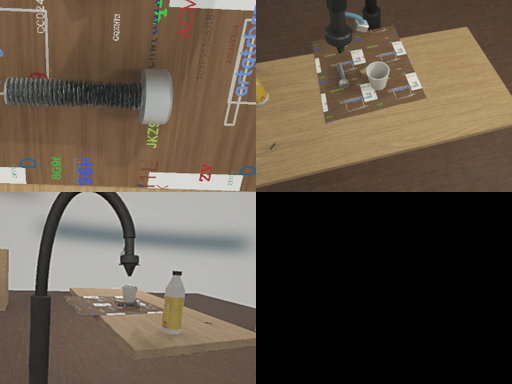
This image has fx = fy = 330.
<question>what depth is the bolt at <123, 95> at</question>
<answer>Approximately 22.1 cm.</answer>
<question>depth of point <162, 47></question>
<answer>Approximately 23.6 cm.</answer>
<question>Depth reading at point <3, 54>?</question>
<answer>Approximately 23.0 cm.</answer>
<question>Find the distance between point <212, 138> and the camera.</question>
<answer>Approximately 26.8 cm.</answer>
